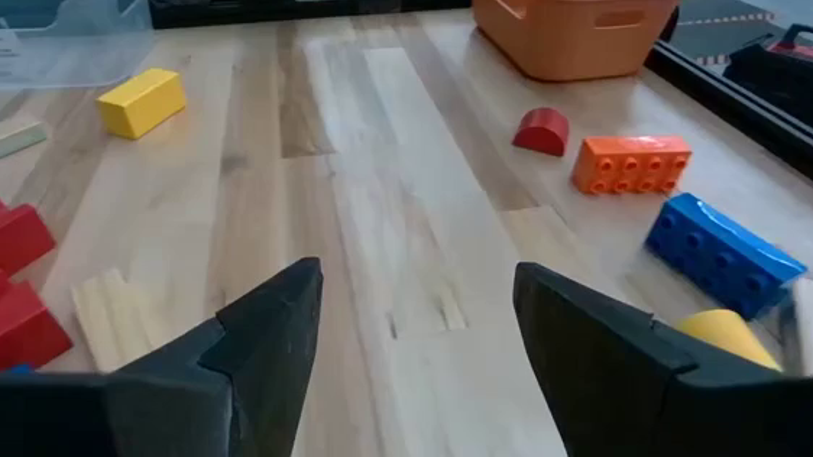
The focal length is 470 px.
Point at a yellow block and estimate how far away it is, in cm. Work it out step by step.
Pixel: (146, 100)
Opposite edges: (106, 124), (179, 83)
Size in the image = sqrt((179 - 106)**2 + (124 - 83)**2) = 84 px
Physical size ~ 6.4 cm
Distance from the camera = focal length * physical size / size in the image = 470 * 6.4 / 84 = 35.8 cm
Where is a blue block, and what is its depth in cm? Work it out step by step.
Pixel: (738, 268)
Opposite edges: (702, 290), (741, 227)
Size in the image = sqrt((741 - 702)**2 + (290 - 227)**2) = 74 px
Physical size ~ 3.7 cm
Distance from the camera = focal length * physical size / size in the image = 470 * 3.7 / 74 = 23.5 cm
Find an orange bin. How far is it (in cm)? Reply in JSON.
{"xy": [575, 16], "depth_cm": 38.0}
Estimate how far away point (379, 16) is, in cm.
56.9
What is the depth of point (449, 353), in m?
0.221
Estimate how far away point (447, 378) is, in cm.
21.1
